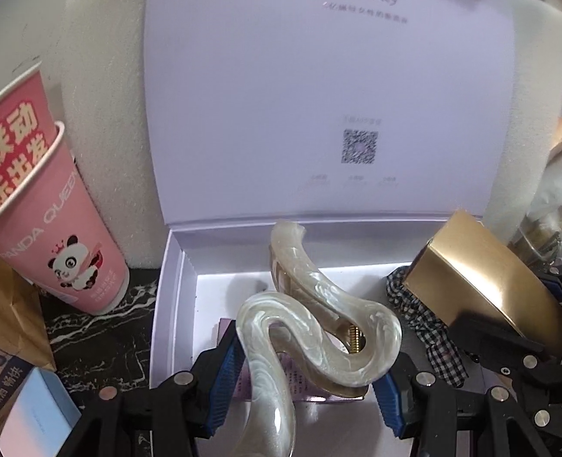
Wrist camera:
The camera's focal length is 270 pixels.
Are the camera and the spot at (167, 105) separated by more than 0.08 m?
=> yes
